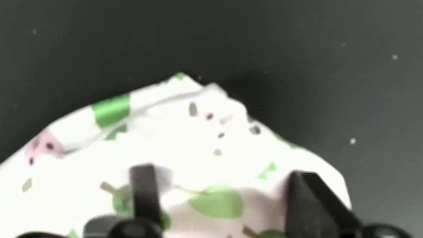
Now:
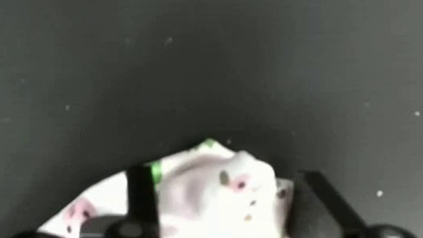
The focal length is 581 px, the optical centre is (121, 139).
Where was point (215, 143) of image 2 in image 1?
[185, 77]
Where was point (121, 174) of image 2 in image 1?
[88, 108]
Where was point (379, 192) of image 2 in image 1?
[352, 140]
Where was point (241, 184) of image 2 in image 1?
[209, 115]
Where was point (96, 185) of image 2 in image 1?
[63, 118]
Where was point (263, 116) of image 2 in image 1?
[236, 51]
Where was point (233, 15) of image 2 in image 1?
out of view
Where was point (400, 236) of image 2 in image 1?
on the gripper
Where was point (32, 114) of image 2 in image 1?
out of view
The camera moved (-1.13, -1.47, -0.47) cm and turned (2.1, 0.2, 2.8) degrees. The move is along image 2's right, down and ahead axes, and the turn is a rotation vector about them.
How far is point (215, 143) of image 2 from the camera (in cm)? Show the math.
Same point in image 1: (185, 77)
Lens distortion: small
With the camera's turn undone = (185, 77) rotated by (-2.1, -0.2, -2.8) degrees = (180, 95)
Disparity in y = 95 − 143 = -48 px
Pixels from centre = 95 − 139 = -44 px
Depth = (focal length × move down − pixels from centre × move ahead) / disparity = (581 × (-1.47) − (-44) × (-0.47)) / (-48) = (-854.07 − 20.68) / (-48) = -874.75 / (-48) = 18.2 cm
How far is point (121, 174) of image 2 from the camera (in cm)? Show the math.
Same point in image 1: (88, 108)
Lens distortion: small
With the camera's turn undone = (88, 108) rotated by (-2.1, -0.2, -2.8) degrees = (85, 131)
Disparity in y = 131 − 174 = -43 px
Pixels from centre = 131 − 139 = -8 px
Depth = (focal length × move down − pixels from centre × move ahead) / disparity = (581 × (-1.47) − (-8) × (-0.47)) / (-43) = (-854.07 − 3.76) / (-43) = -857.83 / (-43) = 19.9 cm
